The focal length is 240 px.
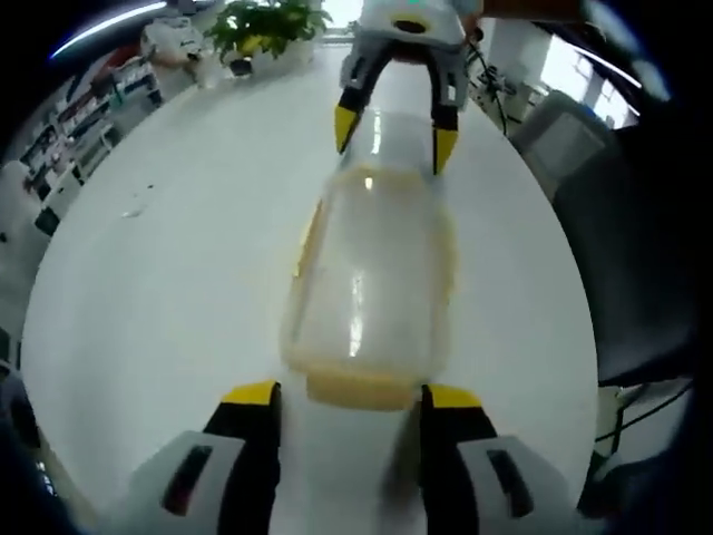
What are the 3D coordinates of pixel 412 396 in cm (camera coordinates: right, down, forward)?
(3.7, 7.6, 13.3)

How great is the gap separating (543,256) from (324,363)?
0.237 metres

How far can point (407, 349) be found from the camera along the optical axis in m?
0.148

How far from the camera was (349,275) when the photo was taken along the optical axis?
173mm

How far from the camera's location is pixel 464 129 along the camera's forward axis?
31.0 cm

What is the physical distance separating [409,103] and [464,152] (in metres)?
0.183

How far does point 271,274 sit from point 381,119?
0.289m

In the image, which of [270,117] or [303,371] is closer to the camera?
[303,371]

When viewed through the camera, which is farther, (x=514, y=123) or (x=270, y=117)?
(x=514, y=123)

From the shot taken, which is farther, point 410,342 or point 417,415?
point 410,342

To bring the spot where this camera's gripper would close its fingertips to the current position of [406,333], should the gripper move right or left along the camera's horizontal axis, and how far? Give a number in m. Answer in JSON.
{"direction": "right", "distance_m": 0.038}

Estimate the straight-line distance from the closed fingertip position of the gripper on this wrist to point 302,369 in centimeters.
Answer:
3.6

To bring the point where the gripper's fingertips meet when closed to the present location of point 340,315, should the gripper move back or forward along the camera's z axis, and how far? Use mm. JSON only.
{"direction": "forward", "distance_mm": 34}

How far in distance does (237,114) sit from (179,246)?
0.325 meters

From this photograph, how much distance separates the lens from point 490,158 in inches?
10.65

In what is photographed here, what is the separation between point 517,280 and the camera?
0.577ft

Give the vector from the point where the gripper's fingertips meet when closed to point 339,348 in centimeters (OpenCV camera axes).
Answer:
(-0.7, -0.3, 2.4)

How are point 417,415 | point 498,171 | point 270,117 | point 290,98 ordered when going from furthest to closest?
1. point 290,98
2. point 270,117
3. point 498,171
4. point 417,415

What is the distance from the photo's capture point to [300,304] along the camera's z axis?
162mm

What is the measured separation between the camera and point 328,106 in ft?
1.076

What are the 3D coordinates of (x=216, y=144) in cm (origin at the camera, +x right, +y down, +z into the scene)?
(-21.3, -20.4, 27.9)

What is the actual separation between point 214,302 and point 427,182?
0.764 ft

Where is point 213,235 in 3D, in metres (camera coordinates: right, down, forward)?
(-0.133, -0.038, 0.192)

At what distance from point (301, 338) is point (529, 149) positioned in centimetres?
47.2

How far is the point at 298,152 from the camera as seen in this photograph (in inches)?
9.93

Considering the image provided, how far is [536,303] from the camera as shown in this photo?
16.5 cm

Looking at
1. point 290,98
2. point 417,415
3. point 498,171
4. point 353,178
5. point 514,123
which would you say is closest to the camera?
point 417,415
